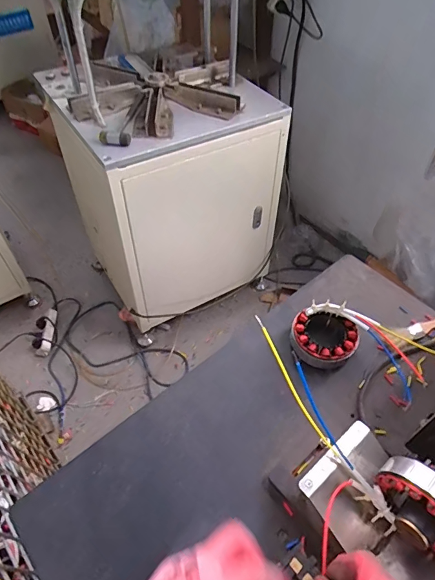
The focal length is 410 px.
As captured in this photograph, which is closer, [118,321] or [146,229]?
[146,229]

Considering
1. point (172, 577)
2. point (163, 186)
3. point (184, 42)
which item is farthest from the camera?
point (184, 42)

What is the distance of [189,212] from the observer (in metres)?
1.154

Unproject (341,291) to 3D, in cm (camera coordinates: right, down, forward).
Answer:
(19.1, 0.2, 63.3)

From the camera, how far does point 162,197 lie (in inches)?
41.65

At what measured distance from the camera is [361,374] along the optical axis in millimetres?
547

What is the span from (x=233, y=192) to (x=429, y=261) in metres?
0.612

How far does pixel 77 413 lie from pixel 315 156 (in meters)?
1.364

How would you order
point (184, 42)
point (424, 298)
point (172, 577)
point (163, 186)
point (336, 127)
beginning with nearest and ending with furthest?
1. point (172, 577)
2. point (163, 186)
3. point (424, 298)
4. point (184, 42)
5. point (336, 127)

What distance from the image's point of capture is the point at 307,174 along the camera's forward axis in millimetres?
1798

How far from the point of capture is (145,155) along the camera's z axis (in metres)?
0.961

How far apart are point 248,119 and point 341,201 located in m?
0.850

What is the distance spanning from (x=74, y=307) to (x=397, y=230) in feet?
3.899

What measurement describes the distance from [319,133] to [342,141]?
0.328 feet

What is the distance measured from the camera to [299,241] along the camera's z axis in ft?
5.709

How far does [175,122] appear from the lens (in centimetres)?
102.8

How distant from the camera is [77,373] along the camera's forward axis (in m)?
1.416

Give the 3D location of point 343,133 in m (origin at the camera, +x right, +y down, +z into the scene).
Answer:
(0.499, -0.622, 1.627)

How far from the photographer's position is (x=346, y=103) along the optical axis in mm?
1550

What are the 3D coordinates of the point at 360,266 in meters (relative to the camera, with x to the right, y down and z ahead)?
(0.234, -0.039, 0.669)

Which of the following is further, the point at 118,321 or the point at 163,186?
the point at 118,321

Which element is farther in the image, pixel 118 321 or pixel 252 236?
pixel 118 321

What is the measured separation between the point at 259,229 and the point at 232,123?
1.337 ft
